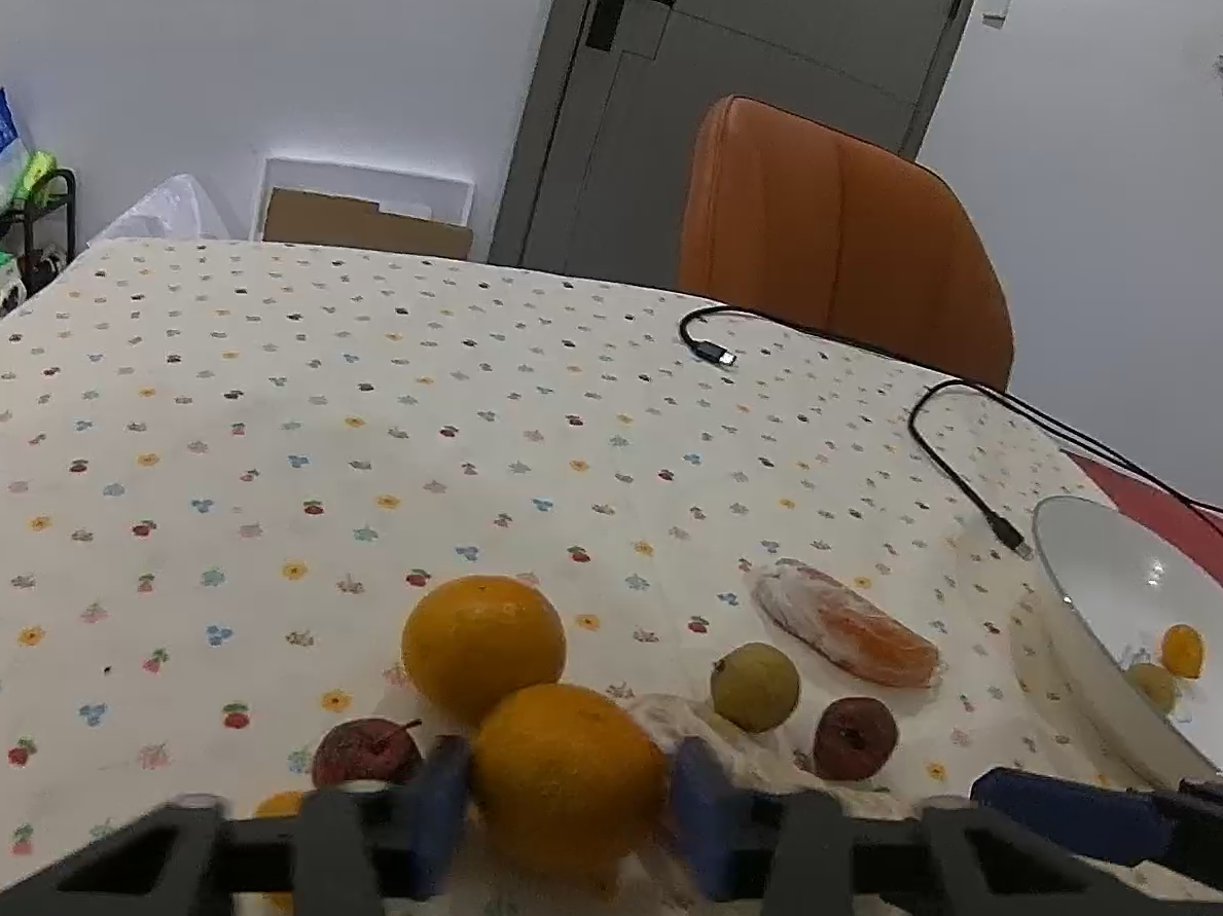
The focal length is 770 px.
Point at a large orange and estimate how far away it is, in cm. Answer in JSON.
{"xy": [477, 640], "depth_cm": 16.7}
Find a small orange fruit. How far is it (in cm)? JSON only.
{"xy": [1180, 646], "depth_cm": 28.0}
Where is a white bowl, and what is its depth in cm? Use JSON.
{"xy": [1117, 585], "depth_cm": 31.7}
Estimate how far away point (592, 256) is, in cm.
154.6
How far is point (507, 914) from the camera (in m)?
0.148
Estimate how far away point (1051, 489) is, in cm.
42.9
